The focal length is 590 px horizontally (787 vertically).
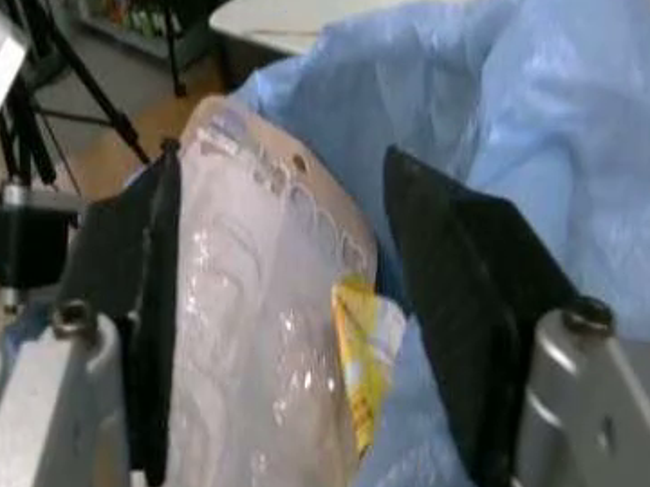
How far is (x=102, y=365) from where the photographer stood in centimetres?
8.0

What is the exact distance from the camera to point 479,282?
0.102m

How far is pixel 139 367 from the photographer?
0.088 m

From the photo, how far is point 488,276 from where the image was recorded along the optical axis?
0.332 feet

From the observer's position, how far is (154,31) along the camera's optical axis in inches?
111.94

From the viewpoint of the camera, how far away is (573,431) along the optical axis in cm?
9.1

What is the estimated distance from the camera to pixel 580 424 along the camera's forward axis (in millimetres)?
89

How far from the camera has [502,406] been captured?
0.100 meters

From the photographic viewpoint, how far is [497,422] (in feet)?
0.333

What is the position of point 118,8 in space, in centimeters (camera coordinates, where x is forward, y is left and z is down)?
(315.5, 118.4, -101.8)

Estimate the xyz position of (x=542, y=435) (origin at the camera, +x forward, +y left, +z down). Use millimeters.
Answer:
(95, -32, 21)
